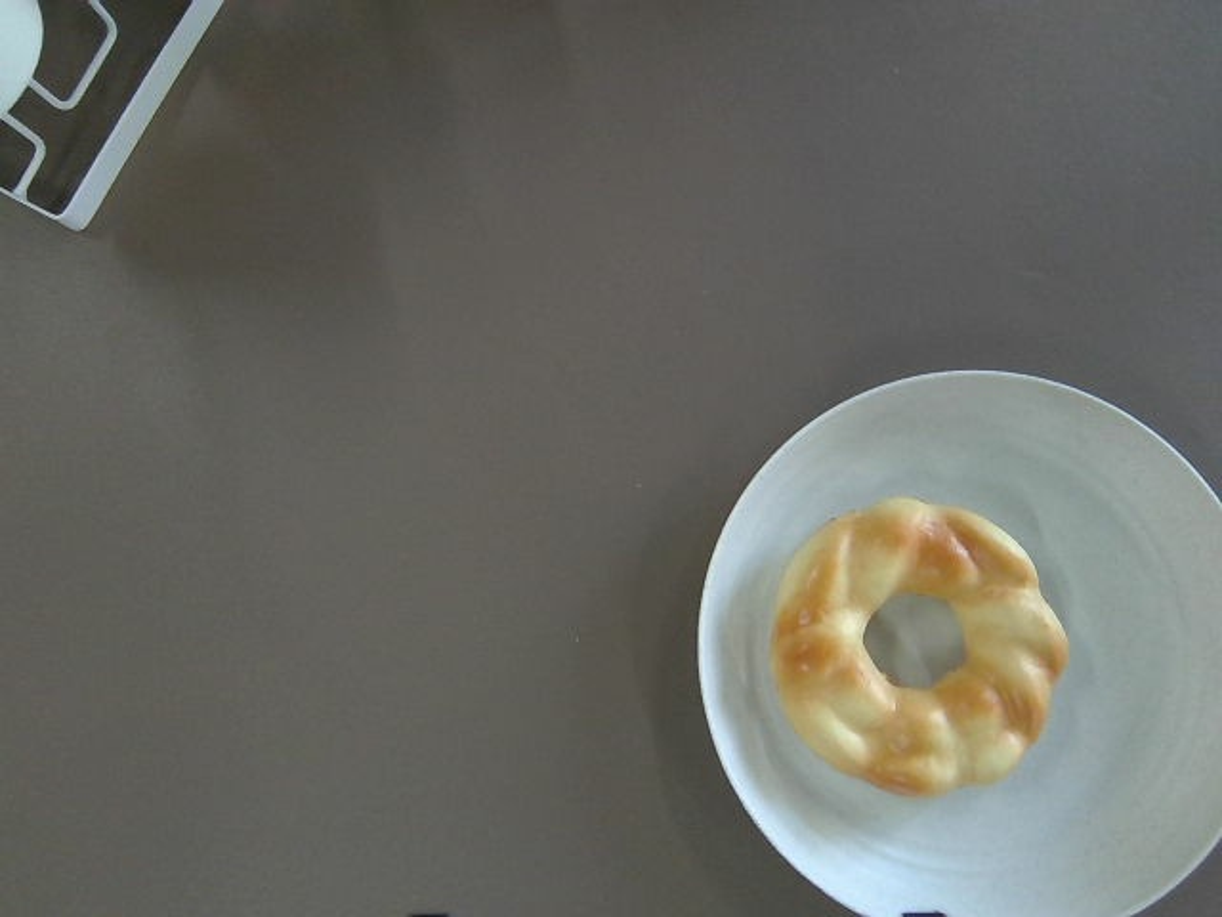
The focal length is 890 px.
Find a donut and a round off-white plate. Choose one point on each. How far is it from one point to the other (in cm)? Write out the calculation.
Donut: pixel (957, 734), depth: about 30.5 cm
Round off-white plate: pixel (1104, 816), depth: about 31.4 cm
Difference across the image: about 6.4 cm
Depth difference = 31.4 - 30.5 = 0.9 cm
Straight-line distance = sqrt(difference across the image^2 + depth difference^2) = sqrt(6.4^2 + 0.9^2) = 6.5 cm
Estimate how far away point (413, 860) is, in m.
0.34
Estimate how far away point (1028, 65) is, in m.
0.36
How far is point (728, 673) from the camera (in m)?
0.33
